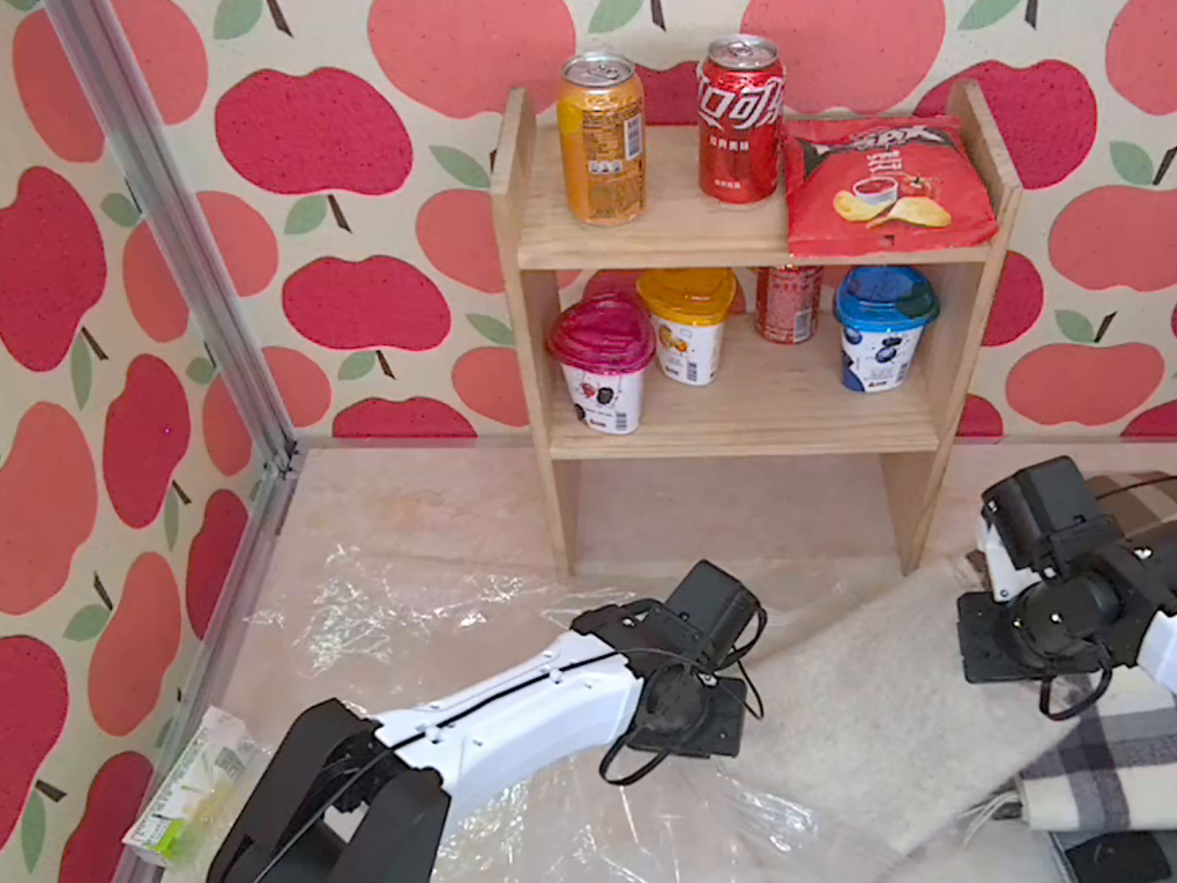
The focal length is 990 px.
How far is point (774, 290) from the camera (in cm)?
97.3
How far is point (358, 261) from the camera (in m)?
1.08
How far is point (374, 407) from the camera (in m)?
1.24
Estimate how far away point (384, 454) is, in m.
1.22
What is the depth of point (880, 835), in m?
0.85
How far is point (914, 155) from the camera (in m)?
0.79
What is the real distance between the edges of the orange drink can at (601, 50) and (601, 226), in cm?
12.4
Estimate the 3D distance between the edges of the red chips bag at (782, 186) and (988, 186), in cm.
16.0
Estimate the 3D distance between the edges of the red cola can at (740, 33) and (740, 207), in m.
0.12
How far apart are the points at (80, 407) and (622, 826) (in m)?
0.61
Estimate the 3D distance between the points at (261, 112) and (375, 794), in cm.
76.1
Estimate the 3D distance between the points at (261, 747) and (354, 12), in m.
0.69
